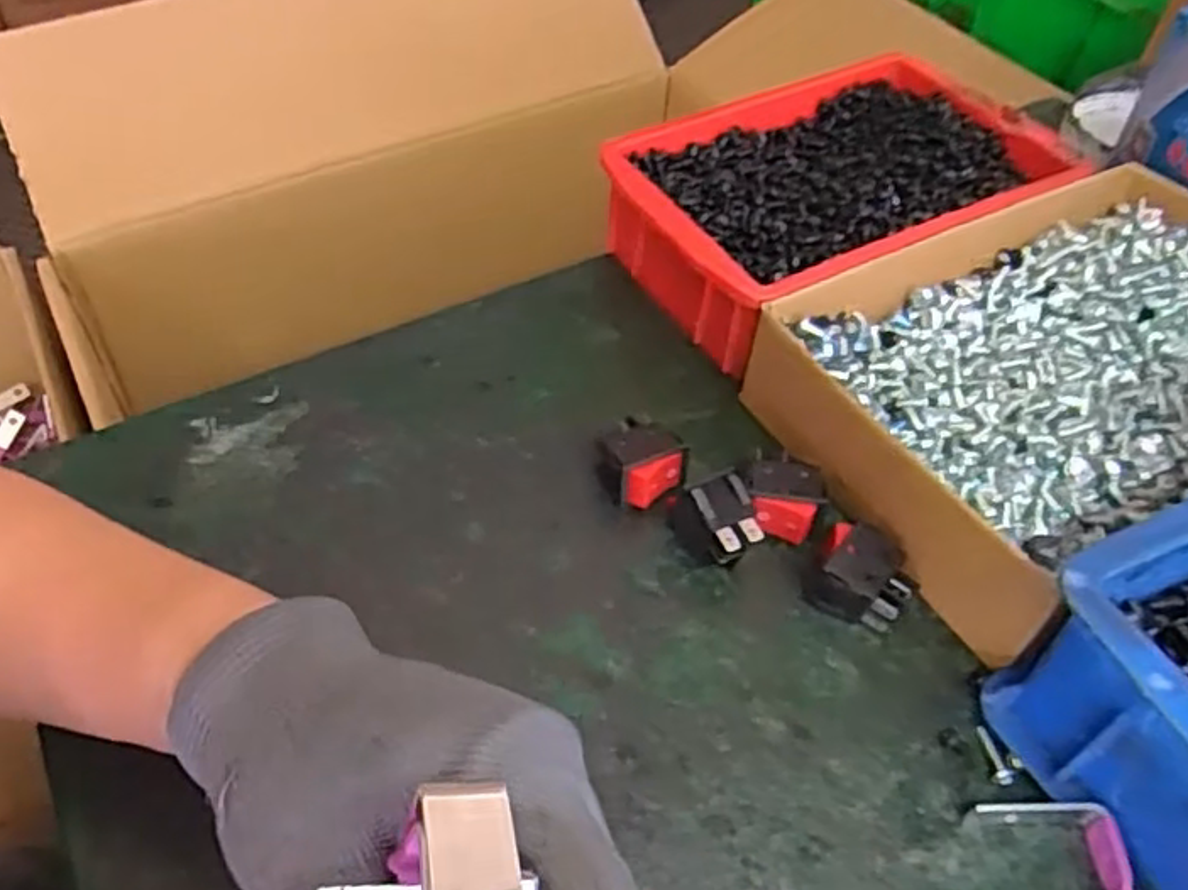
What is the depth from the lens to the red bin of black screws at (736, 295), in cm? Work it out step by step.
Edges: (658, 306), (1002, 106)
Physical size parallel to the image plane ~ 19.7 cm
Size in the image = sqrt((1002 - 658)**2 + (306 - 106)**2) = 398 px
Focal length ~ 970 px
Depth = focal length * physical size / size in the image = 970 * 19.7 / 398 = 48.0 cm
